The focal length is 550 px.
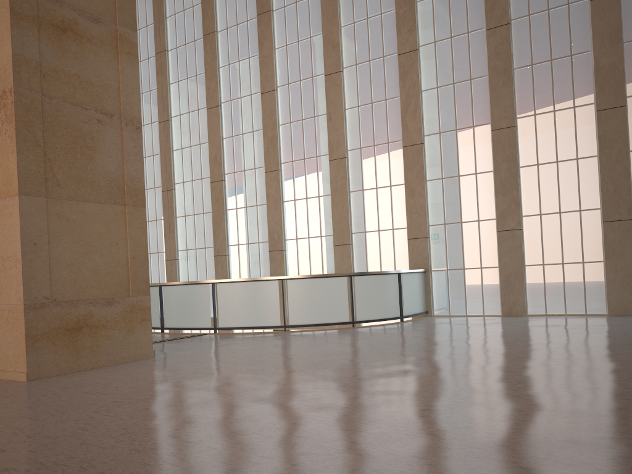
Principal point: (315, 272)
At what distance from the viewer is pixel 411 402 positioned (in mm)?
7025

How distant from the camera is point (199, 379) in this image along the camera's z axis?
9.48 metres

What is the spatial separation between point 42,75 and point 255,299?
28.9ft

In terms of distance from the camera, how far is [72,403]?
8.06 meters

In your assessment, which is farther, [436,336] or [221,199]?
[221,199]

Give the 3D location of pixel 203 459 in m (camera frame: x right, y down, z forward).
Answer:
(-1.06, 1.77, 5.16)

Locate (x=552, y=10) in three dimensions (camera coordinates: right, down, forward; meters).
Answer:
(7.76, -8.61, 17.96)

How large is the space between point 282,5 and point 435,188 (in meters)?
10.9

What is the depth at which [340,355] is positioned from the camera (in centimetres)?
1156

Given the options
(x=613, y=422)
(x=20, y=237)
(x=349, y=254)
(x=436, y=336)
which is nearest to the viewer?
(x=613, y=422)

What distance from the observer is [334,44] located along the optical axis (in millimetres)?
22199

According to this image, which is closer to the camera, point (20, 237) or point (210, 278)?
point (20, 237)

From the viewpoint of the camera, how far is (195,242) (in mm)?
26706

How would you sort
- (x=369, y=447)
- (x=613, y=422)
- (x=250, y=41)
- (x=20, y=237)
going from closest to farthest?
(x=369, y=447) < (x=613, y=422) < (x=20, y=237) < (x=250, y=41)

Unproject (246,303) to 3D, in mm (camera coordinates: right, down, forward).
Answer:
(-2223, 998, 17487)

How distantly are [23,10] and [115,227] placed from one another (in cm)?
453

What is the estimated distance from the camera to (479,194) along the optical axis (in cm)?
1934

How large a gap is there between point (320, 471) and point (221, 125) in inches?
908

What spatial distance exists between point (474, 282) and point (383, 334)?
6.03 metres

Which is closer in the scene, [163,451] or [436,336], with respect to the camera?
[163,451]

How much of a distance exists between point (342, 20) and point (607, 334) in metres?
16.1

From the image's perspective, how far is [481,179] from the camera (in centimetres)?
1931

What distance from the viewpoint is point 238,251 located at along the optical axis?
2526 cm
